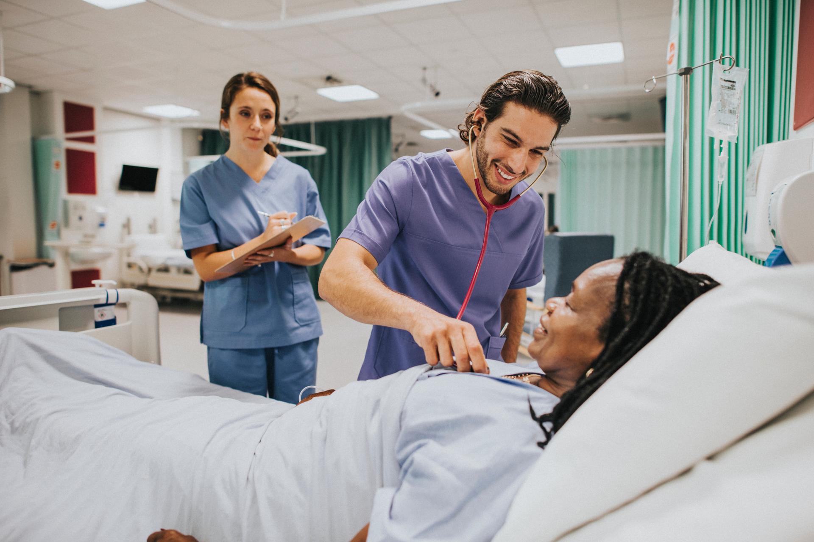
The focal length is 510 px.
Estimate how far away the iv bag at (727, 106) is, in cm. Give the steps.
Edges: (734, 66), (721, 139)
Actual size ≈ 20.7 cm
Apparent size = √((734 - 721)² + (139 - 66)²) = 74 px
Depth = focal length · actual size / apparent size = 510 · 20.7 / 74 = 142.7 cm
